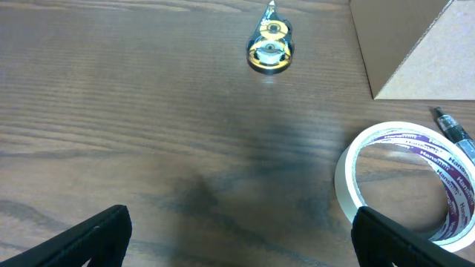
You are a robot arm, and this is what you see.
**Question:** Where does the box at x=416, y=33 sit relative to the end effector, in its frame, along all three axes?
Options: 11.8 cm to the left; 6.3 cm up; 10.1 cm forward | 11.8 cm to the right; 6.3 cm up; 10.1 cm forward | 11.8 cm to the left; 6.3 cm down; 10.1 cm forward | 11.8 cm to the right; 6.3 cm down; 10.1 cm forward
**Answer:** 11.8 cm to the right; 6.3 cm up; 10.1 cm forward

**Question:** distance gripper fingertips→the black pen?
Options: 20.4 cm | 50.8 cm | 32.2 cm
**Answer:** 20.4 cm

